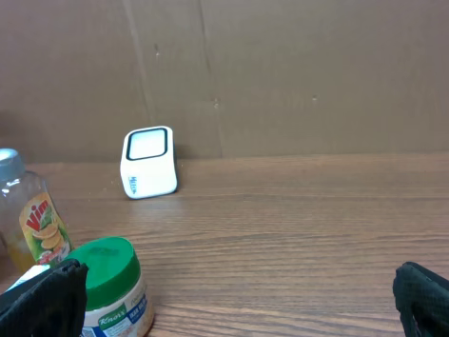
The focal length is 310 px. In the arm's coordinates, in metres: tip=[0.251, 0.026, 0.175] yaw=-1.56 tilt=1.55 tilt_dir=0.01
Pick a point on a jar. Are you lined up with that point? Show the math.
Jar: pixel (119, 314)
Where the gripper would land, going straight down: below the image
Error right in the image ~ -0.124 m
Error up in the image ~ 0.106 m
Image right, in the arm's axes = (cos(yaw), sin(yaw)) = (cos(-1.56), sin(-1.56)) = (0.011, -1.000)
Image up, in the arm's axes = (-sin(yaw), cos(yaw)) = (1.000, 0.011)
Move = error right * image right + error up * image up = -0.124 * (0.011, -1.000) + 0.106 * (1.000, 0.011) = (0.105, 0.125) m
Target = tip + move = (0.251, 0.026) + (0.105, 0.125) = (0.356, 0.151) m
Distance to move = sqrt(0.105**2 + 0.125**2) = 0.163 m
Lined up (within 0.02 m)? 0.163 >= 0.02, so no
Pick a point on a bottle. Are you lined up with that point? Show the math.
Bottle: pixel (29, 227)
Where the gripper would land, going straight down: below the image
Error right in the image ~ -0.245 m
Error up in the image ~ 0.191 m
Image right, in the arm's axes = (cos(yaw), sin(yaw)) = (cos(-1.56), sin(-1.56)) = (0.011, -1.000)
Image up, in the arm's axes = (-sin(yaw), cos(yaw)) = (1.000, 0.011)
Move = error right * image right + error up * image up = -0.245 * (0.011, -1.000) + 0.191 * (1.000, 0.011) = (0.188, 0.247) m
Target = tip + move = (0.251, 0.026) + (0.188, 0.247) = (0.439, 0.273) m
Distance to move = sqrt(0.188**2 + 0.247**2) = 0.310 m
Lined up (within 0.02 m)? 0.310 >= 0.02, so no
